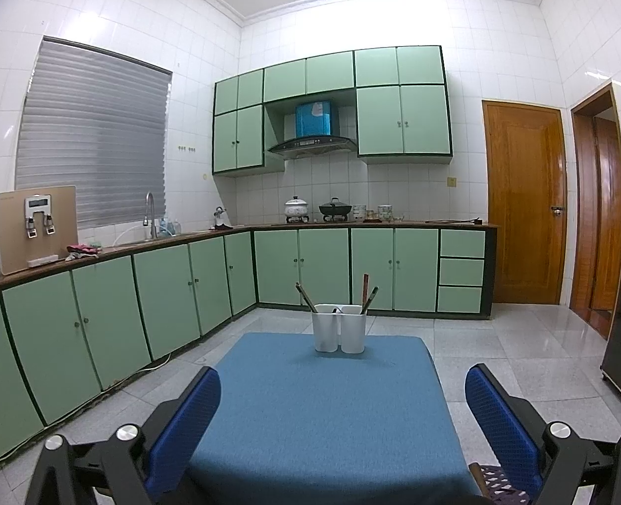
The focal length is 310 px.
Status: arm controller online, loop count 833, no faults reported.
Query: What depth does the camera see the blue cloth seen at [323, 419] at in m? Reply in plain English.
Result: Maybe 0.5 m.
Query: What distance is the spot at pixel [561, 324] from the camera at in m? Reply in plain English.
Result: That's 1.9 m.
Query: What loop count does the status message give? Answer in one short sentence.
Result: The loop count is 833.
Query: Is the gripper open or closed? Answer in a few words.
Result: It is open.
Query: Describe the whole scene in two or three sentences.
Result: This is a kitchen with white tiled walls, green cabinets and a dark countertop running along two sides, with pots near a range hood. In front is a blue-covered surface holding a white two-cup container with a few long, thin utensils in it. A wooden door is on the right, and two gripper fingers with blue pads reach in from the bottom of the photo.
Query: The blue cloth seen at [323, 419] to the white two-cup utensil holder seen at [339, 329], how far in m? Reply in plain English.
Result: The distance is about 0.3 m.
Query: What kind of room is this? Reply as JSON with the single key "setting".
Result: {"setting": "kitchen"}
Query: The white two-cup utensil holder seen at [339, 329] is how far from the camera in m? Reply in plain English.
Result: Approximately 0.8 m.
